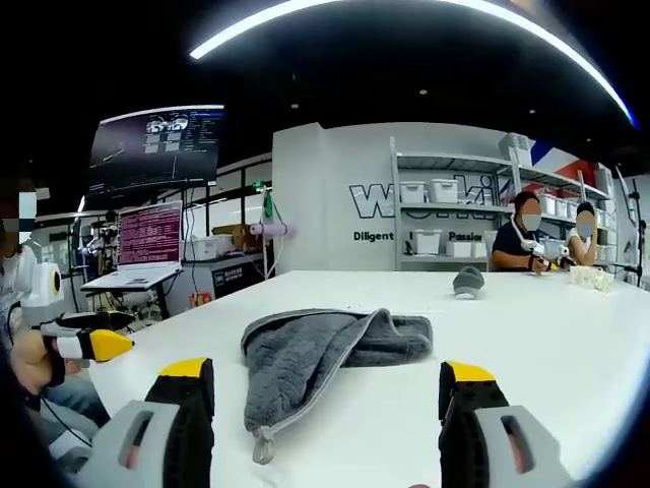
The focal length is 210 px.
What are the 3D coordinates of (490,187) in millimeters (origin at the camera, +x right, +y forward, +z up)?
(2232, 2177, 1023)

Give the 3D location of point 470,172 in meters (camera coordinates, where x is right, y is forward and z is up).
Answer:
(1.935, 2.226, 1.212)

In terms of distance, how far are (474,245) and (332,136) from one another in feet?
7.671

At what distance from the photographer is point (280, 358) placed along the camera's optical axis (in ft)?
0.857

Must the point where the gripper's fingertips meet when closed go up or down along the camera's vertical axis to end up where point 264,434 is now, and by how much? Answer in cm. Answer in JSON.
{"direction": "down", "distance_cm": 11.1}

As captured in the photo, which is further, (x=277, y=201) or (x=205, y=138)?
(x=277, y=201)

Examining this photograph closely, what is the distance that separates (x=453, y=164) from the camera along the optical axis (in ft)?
6.705

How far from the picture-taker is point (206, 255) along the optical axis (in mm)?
2072

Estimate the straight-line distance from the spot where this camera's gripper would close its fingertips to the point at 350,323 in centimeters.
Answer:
24.1

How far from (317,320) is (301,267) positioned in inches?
102.42

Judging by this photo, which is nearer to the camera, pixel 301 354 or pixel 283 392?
pixel 283 392

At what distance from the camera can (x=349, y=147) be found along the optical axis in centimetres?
265.2

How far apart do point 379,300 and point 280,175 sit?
266.2 centimetres

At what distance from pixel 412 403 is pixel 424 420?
0.117 ft

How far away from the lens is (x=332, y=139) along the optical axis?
268.7 centimetres

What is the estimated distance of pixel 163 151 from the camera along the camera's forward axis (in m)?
0.534

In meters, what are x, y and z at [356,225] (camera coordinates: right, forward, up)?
(0.398, 2.793, 0.490)

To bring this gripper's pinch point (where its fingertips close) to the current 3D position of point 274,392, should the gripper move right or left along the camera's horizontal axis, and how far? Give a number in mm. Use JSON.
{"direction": "left", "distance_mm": 68}

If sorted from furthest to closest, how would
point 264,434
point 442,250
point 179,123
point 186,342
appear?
point 442,250, point 179,123, point 186,342, point 264,434

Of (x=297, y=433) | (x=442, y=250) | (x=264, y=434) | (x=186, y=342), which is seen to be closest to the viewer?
(x=264, y=434)

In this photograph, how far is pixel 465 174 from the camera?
225.3 cm

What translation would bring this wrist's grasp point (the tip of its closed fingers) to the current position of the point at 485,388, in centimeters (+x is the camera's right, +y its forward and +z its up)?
(5.7, -6.6, 0.1)

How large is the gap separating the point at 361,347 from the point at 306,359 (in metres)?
0.121

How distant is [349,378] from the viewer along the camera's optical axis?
292 mm

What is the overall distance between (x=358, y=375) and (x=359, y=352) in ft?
0.146

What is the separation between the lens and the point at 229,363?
12.81 inches
